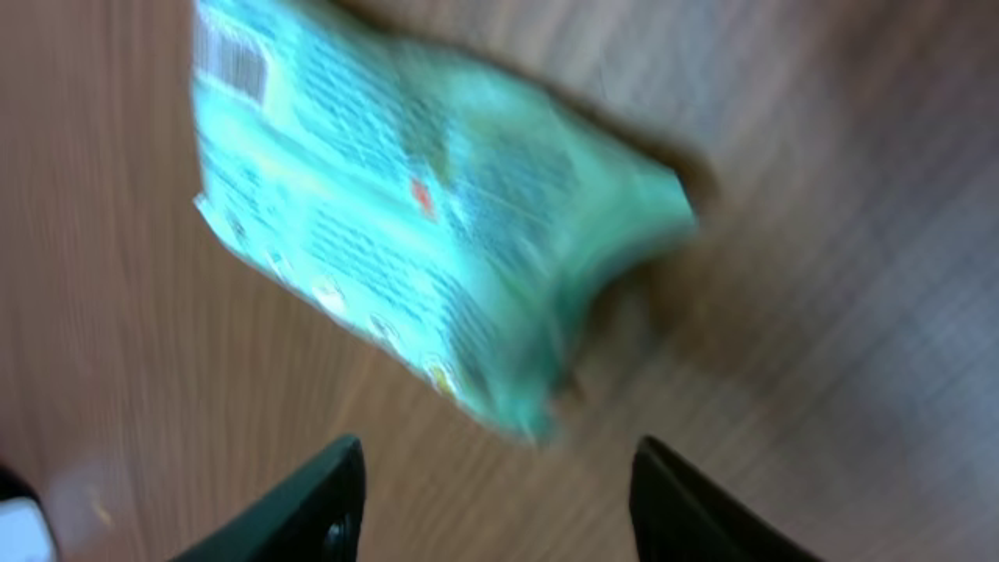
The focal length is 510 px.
After rotating the image 180 degrees, is the printed barcode on the left or right of the teal packet located at (425,197)?

right

Approaching the printed barcode to sweep it over to the teal packet located at (425,197): come at it from the right or left, in camera terms?

left

